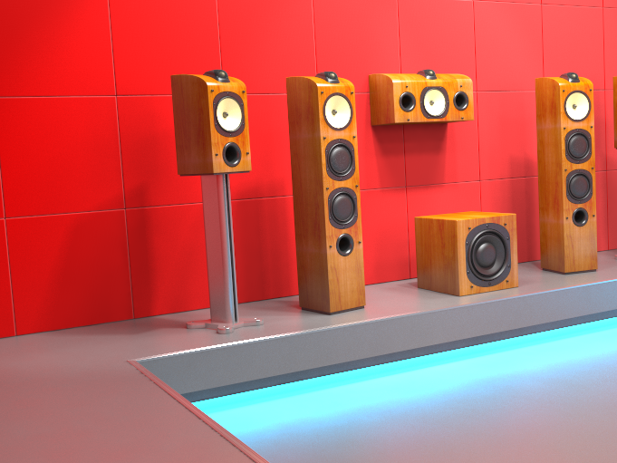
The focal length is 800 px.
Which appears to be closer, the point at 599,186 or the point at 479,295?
the point at 479,295

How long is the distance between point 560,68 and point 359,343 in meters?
2.41

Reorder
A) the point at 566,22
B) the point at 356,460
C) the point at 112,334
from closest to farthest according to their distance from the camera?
the point at 356,460 < the point at 112,334 < the point at 566,22

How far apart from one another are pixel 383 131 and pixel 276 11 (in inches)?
32.7

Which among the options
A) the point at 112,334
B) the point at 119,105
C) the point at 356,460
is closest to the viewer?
the point at 356,460

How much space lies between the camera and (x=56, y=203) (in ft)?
11.5

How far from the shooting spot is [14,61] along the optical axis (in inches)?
133

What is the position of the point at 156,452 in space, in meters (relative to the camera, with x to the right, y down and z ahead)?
(-0.37, 0.53, 1.95)

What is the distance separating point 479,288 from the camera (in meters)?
3.78

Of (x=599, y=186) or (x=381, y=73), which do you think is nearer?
(x=381, y=73)

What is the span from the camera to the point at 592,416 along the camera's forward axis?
2.72 m

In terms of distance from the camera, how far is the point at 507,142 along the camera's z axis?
458 cm

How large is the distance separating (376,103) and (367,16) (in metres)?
0.45

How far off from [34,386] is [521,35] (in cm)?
330

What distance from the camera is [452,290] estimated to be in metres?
3.77

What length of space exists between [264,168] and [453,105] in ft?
3.42

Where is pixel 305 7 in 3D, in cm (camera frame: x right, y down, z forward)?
(-1, -110, 396)

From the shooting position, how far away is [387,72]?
13.7 feet

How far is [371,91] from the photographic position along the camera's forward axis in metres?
4.13

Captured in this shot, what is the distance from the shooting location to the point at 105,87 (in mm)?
3555

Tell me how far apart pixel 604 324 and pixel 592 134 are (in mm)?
989

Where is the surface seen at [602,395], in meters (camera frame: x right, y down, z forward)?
(1.09, 0.61, 2.93)

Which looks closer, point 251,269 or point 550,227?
point 251,269
